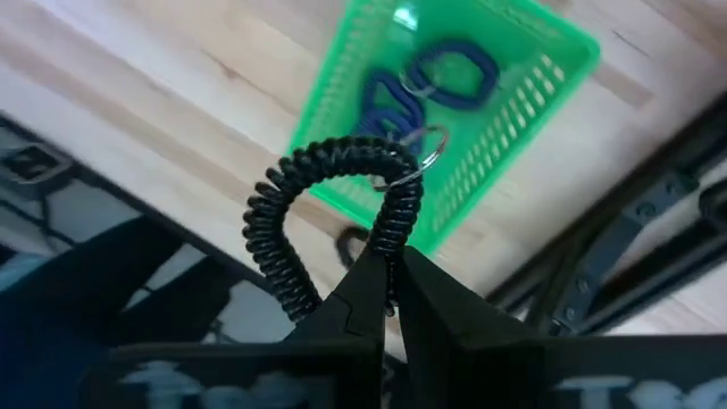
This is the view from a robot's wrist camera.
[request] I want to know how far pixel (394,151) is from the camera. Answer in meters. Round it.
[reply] approximately 0.09 m
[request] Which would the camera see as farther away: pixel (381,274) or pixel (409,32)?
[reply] pixel (409,32)
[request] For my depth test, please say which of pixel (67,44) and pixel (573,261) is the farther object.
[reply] pixel (67,44)
